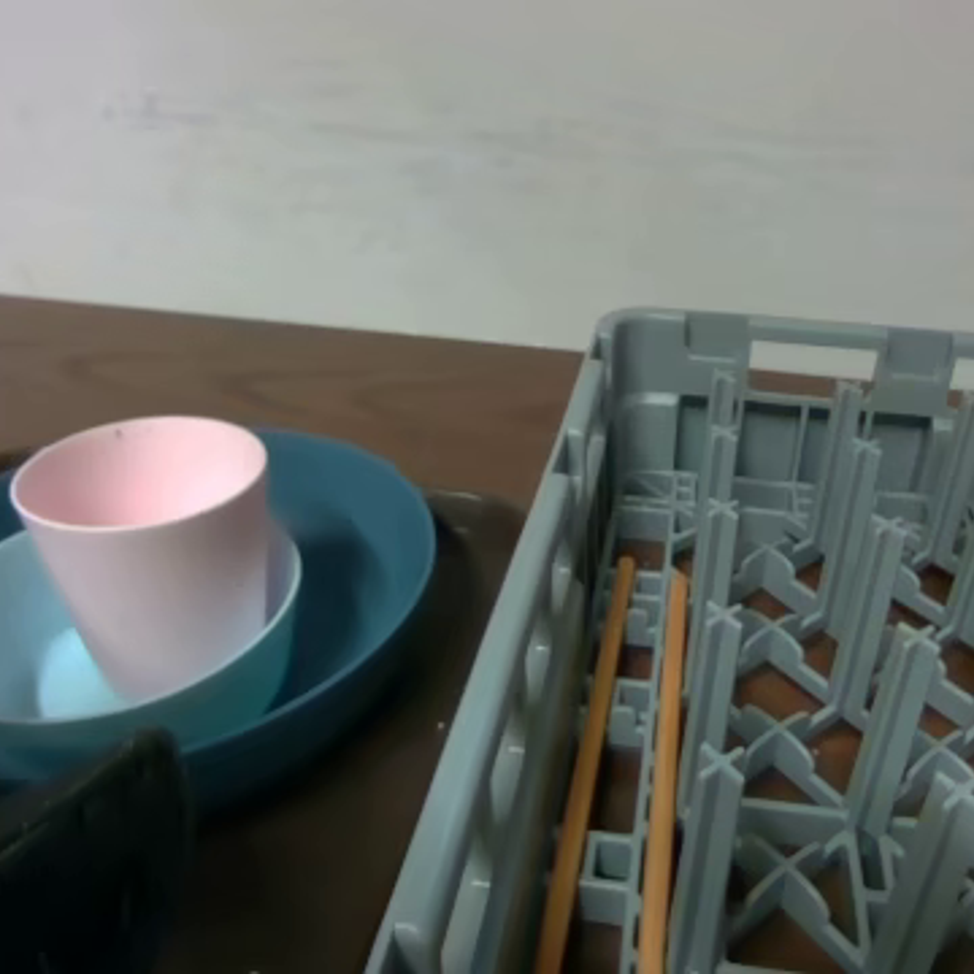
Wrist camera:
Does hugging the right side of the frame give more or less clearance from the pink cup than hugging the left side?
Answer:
more
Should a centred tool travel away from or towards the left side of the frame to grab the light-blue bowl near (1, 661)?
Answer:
towards
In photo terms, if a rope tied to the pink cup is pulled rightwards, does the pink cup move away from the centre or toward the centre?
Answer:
toward the centre
